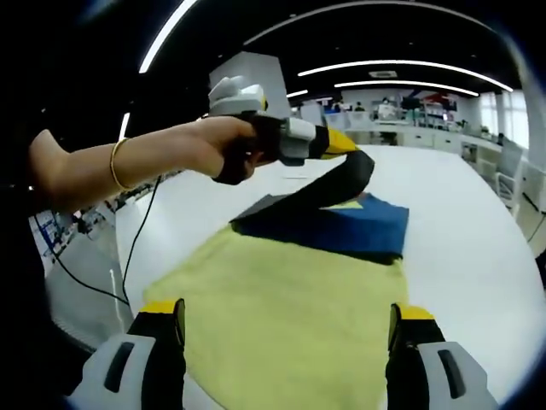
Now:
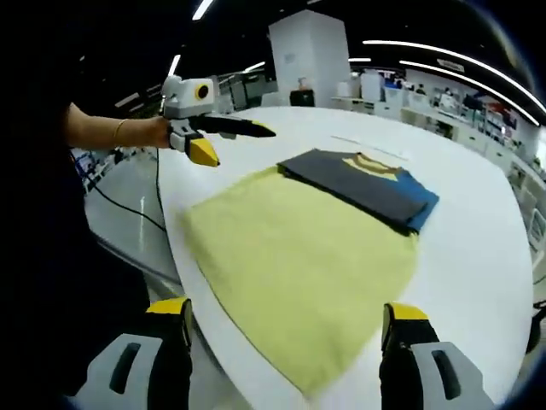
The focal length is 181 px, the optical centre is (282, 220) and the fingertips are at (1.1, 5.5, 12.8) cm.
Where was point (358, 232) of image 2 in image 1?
[337, 279]
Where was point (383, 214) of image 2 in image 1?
[358, 249]
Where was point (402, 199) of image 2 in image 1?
[373, 225]
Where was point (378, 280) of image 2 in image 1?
[372, 324]
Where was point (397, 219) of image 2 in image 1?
[374, 248]
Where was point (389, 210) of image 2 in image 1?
[362, 242]
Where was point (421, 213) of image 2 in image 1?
[397, 233]
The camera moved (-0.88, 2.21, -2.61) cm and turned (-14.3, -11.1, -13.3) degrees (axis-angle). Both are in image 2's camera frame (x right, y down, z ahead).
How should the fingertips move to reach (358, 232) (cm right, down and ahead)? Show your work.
Same point in image 1: (337, 279)
Lens distortion: too large to triangulate
Estimated depth ≈ 23.2 cm
Right of the camera ≈ 10.4 cm
Down from the camera ≈ 1.7 cm
Offset = (right, down, depth) - fingertips = (10.4, 1.7, 23.2) - (1.1, 5.5, 12.8) = (9.3, -3.8, 10.4) cm
If I closed now, would that point be between the fingertips? no
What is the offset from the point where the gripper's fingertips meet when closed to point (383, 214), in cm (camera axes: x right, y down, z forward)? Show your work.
Same point in image 1: (358, 249)
Lens distortion: too large to triangulate
Estimated depth ≈ 24.2 cm
Right of the camera ≈ 15.1 cm
Down from the camera ≈ -0.8 cm
Offset = (right, down, depth) - fingertips = (15.1, -0.8, 24.2) - (1.1, 5.5, 12.8) = (14.0, -6.3, 11.4) cm
If I closed now, would that point be between the fingertips? no
